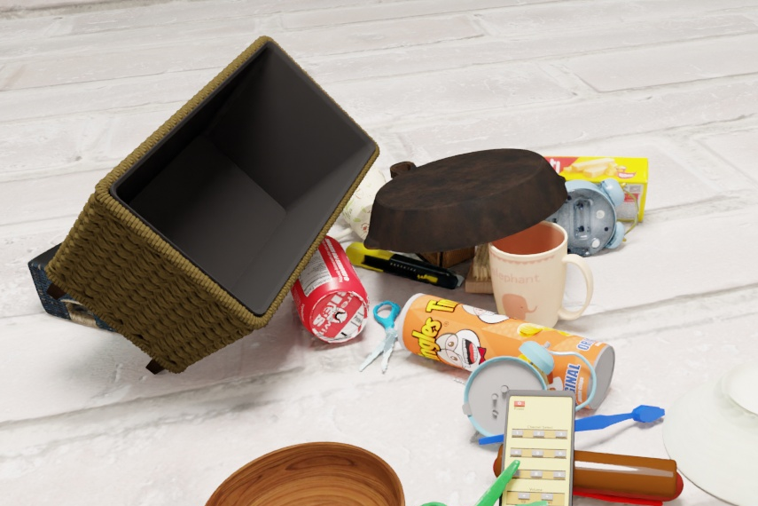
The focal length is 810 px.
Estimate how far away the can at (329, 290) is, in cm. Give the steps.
Edges: (314, 253), (357, 336)
Actual size across the view ≈ 10.4 cm
Size in pixels = √((357 − 314)² + (336 − 253)²) = 93 px
Distance = focal length × actual size / size in pixels = 810 × 10.4 / 93 = 90.6 cm
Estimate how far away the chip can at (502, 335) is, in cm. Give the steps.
Edges: (399, 313), (610, 383)
Actual size across the view ≈ 21.8 cm
Size in pixels = √((610 − 399)² + (383 − 313)²) = 222 px
Distance = focal length × actual size / size in pixels = 810 × 21.8 / 222 = 79.5 cm
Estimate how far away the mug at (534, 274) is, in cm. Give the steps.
Edges: (490, 275), (592, 275)
Actual size across the view ≈ 10.8 cm
Size in pixels = 592 − 490 = 102 px
Distance = focal length × actual size / size in pixels = 810 × 10.8 / 102 = 85.8 cm
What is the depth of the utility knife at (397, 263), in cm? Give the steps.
Edges: (345, 250), (461, 282)
Actual size across the view ≈ 14.5 cm
Size in pixels = √((461 − 345)² + (282 − 250)²) = 120 px
Distance = focal length × actual size / size in pixels = 810 × 14.5 / 120 = 97.9 cm
